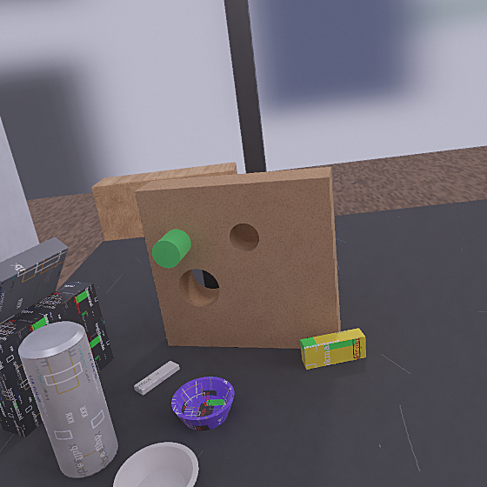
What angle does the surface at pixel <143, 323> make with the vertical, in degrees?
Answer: 90°.
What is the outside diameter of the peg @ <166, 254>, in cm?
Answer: 3 cm.
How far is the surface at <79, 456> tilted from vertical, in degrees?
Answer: 0°.
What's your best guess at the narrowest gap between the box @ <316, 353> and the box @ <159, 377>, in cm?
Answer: 14 cm.
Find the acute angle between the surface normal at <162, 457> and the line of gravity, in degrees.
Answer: 60°.
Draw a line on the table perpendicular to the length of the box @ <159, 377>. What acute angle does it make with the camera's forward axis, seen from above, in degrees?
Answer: 49°.
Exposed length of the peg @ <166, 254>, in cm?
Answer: 4 cm.
